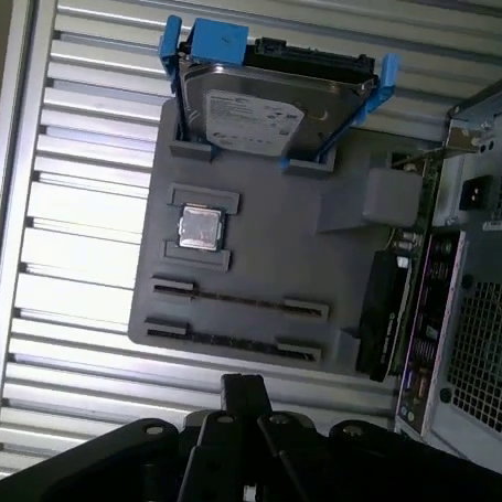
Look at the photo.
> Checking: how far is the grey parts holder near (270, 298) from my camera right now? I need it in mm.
~364 millimetres
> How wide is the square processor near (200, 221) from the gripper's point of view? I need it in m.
~0.034 metres
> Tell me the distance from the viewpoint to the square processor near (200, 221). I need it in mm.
~350 millimetres
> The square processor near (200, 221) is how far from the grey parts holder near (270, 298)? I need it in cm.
~8.7 centimetres
